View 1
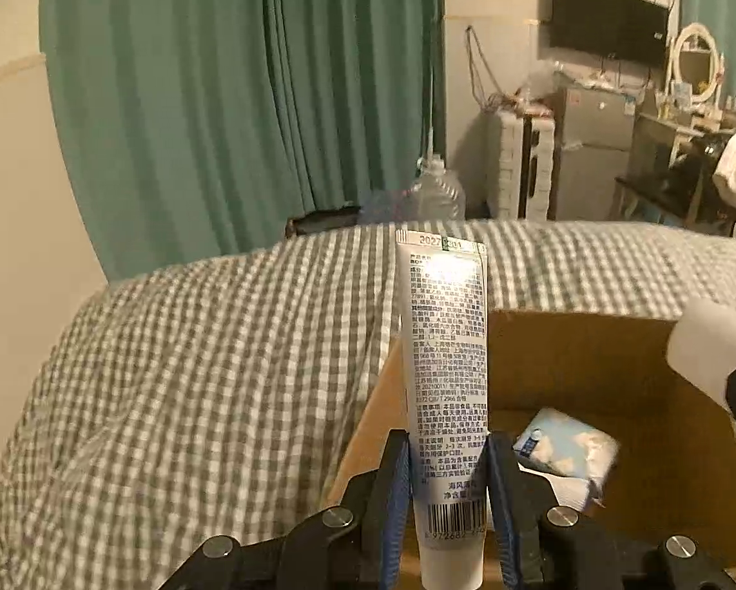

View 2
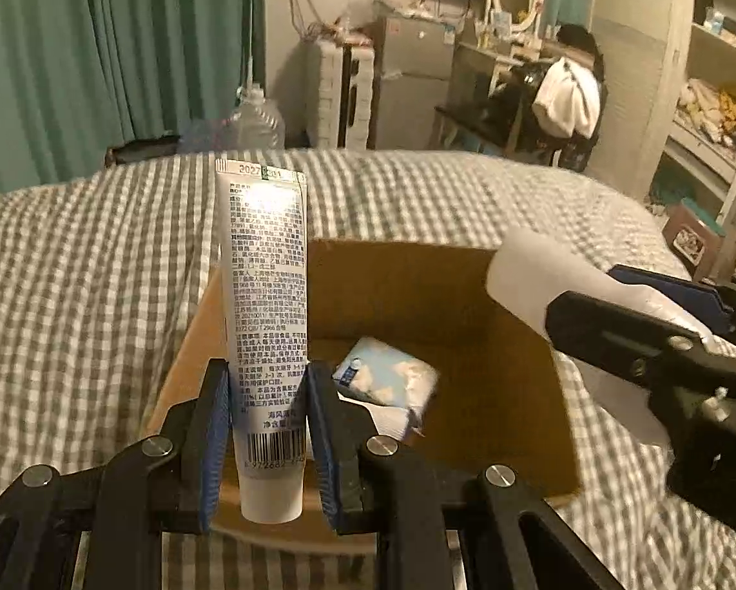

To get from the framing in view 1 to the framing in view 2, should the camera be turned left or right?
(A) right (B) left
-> (A)
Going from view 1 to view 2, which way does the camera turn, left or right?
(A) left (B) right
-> (B)
